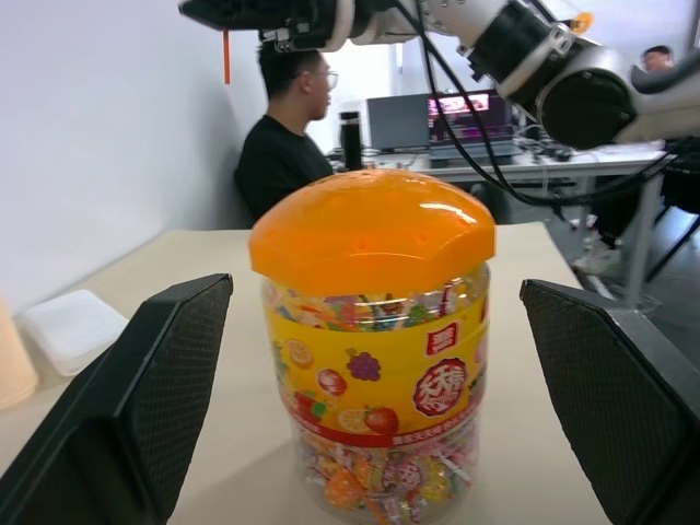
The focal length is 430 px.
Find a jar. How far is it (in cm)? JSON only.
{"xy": [377, 351], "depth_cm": 21.2}
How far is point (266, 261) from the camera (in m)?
0.227
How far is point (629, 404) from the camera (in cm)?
6.5
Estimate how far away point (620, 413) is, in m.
0.067
